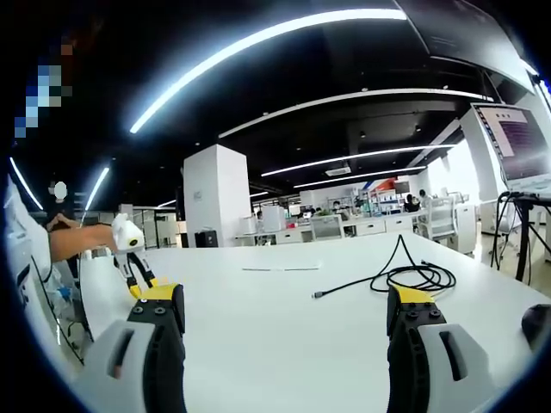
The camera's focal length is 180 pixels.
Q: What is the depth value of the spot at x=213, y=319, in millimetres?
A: 273 mm.
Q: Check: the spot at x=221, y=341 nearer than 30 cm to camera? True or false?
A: True.
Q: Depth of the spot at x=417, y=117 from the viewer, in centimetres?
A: 295.3 cm.
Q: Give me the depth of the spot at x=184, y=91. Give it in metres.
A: 1.944 m.
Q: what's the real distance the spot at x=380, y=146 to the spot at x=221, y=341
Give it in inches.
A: 222.1 in.
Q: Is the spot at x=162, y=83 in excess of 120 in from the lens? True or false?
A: False.
